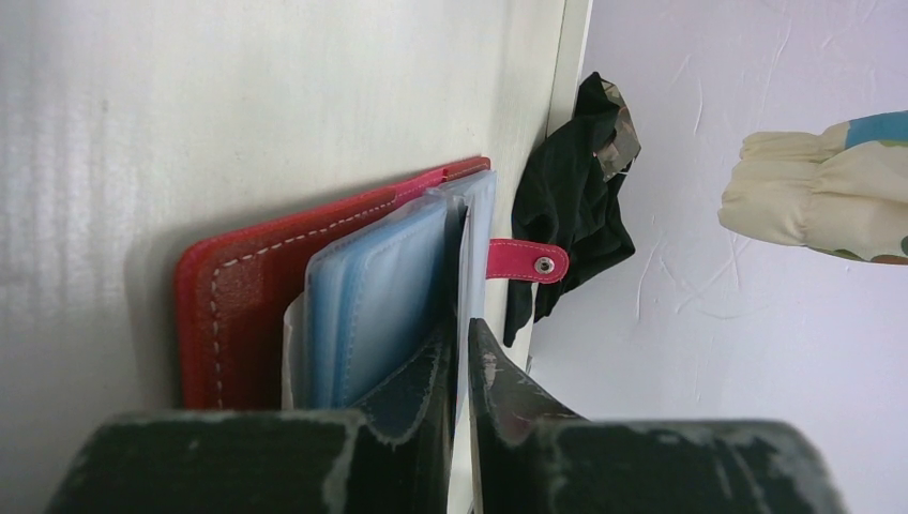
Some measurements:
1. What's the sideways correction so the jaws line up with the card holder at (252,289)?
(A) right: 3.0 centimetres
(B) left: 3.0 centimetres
B
